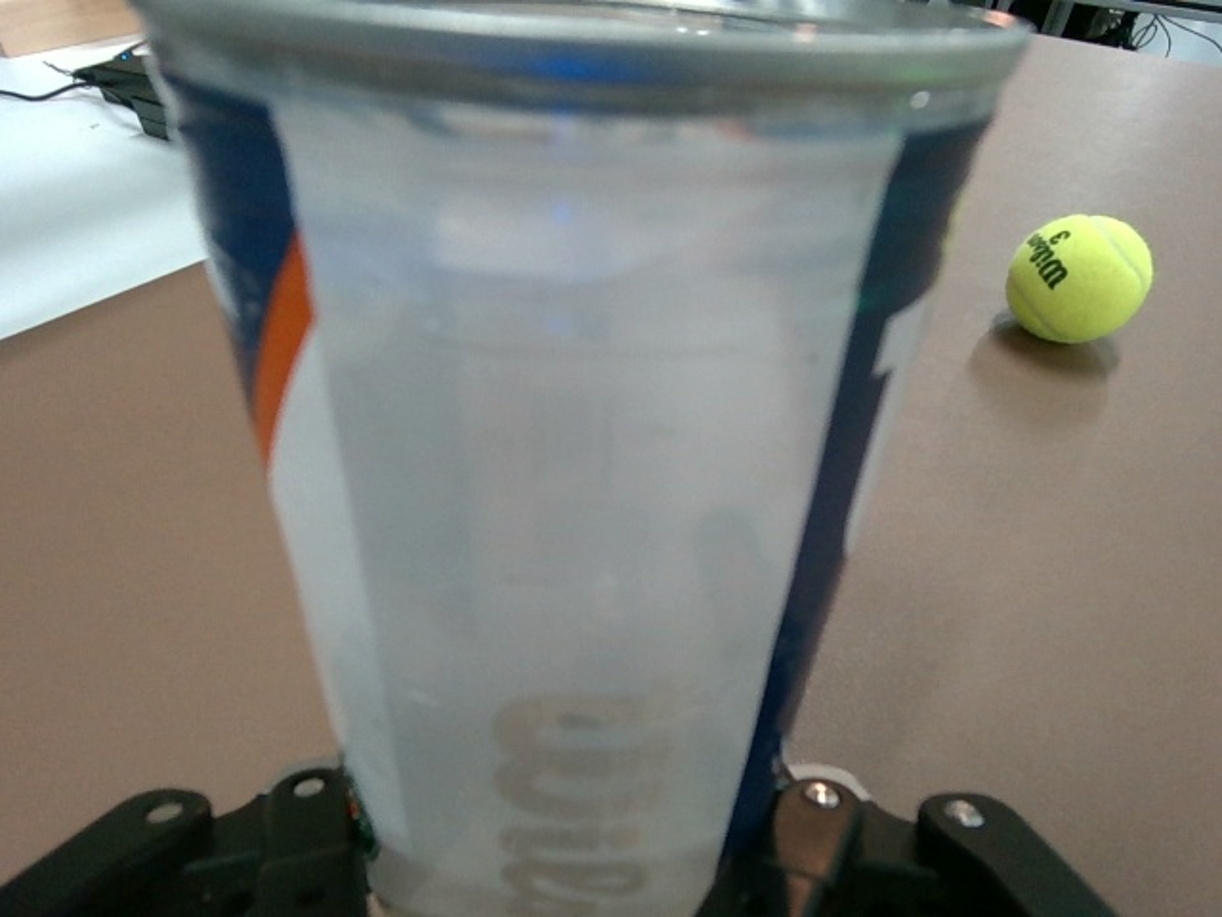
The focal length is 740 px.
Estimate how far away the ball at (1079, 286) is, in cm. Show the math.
Real size ≈ 6.7 cm
Edge pixels: (1079, 214), (1079, 342)
Apparent size = 342 - 214 = 128 px
Distance from the camera = focal length × real size / apparent size = 740 × 6.7 / 128 = 38.7 cm
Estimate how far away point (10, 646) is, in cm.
25.2
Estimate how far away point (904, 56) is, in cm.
5.6
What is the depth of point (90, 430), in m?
0.336
